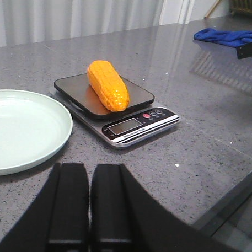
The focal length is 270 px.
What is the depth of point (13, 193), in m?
0.305
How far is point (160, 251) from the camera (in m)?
0.062
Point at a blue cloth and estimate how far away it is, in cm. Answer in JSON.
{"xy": [228, 37], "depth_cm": 94.8}
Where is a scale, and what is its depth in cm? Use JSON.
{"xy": [134, 126], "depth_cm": 41.1}
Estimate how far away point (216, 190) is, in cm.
33.4
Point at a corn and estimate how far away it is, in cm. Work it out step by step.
Position in the image: (107, 85)
Edges: (95, 93), (121, 77)
Apparent span = √((121 - 95)² + (93 - 77)²) = 31 px
Actual span ≈ 4.7 cm
Depth = focal length · actual span / apparent span = 270 · 4.7 / 31 = 40.9 cm
